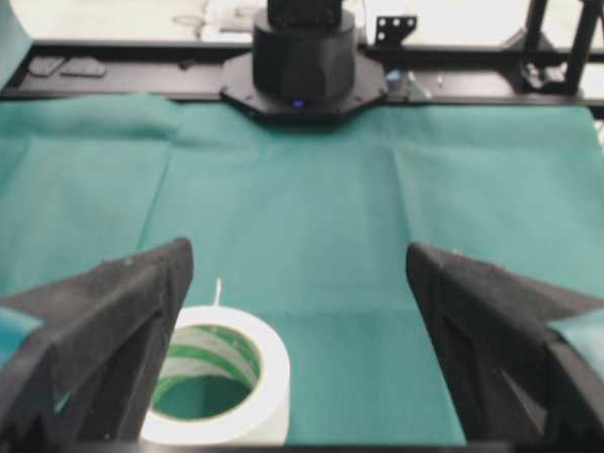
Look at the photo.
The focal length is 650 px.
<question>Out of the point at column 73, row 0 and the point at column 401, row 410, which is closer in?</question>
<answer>the point at column 401, row 410</answer>
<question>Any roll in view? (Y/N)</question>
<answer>Y</answer>
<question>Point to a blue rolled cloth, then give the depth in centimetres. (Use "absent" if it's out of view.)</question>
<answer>absent</answer>
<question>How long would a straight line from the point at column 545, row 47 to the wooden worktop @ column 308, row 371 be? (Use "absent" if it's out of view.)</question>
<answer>absent</answer>
